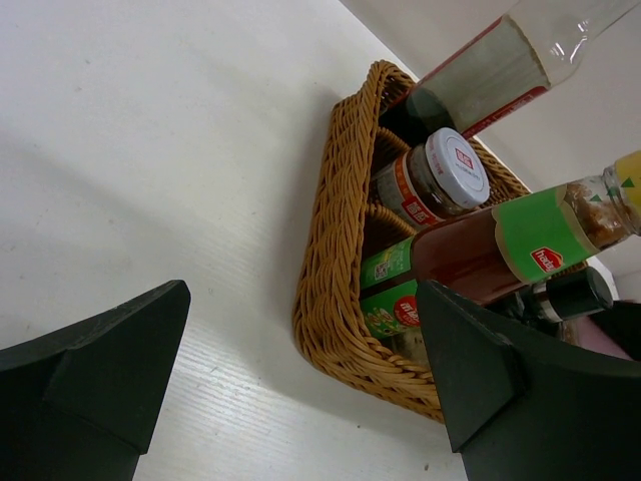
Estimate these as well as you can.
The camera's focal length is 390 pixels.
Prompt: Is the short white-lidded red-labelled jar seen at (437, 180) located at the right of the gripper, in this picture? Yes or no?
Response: yes

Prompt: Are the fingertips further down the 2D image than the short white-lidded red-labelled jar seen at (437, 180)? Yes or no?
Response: yes

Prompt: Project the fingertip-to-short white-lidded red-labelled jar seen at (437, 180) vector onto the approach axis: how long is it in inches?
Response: 4.7

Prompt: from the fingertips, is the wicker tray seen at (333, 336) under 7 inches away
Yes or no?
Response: yes

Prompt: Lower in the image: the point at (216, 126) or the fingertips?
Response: the fingertips

